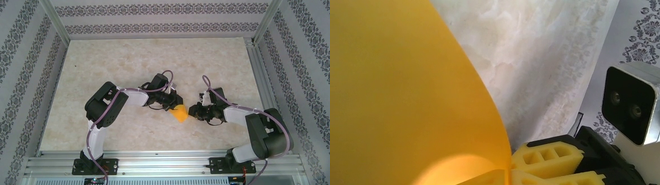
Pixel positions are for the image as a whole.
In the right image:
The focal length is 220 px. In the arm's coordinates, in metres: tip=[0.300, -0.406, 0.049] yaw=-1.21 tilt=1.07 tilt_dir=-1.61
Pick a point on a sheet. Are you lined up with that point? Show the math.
Sheet: pixel (397, 103)
Spot straight below the gripper: (469, 157)
Error right in the image ≈ -0.014 m
Error up in the image ≈ 0.044 m
Image right, in the arm's axes = (cos(yaw), sin(yaw)) = (cos(-1.21), sin(-1.21)) = (0.353, -0.936)
Image up, in the arm's axes = (-sin(yaw), cos(yaw)) = (0.936, 0.353)
Move = error right × image right + error up × image up = -0.014 × (0.353, -0.936) + 0.044 × (0.936, 0.353) = (0.036, 0.029) m
Goal = tip + move = (0.300, -0.406) + (0.036, 0.029) = (0.336, -0.377) m
Length of the move = √(0.036² + 0.029²) = 0.046 m
Lined up (within 0.02 m)? 0.046 ≥ 0.02, so no
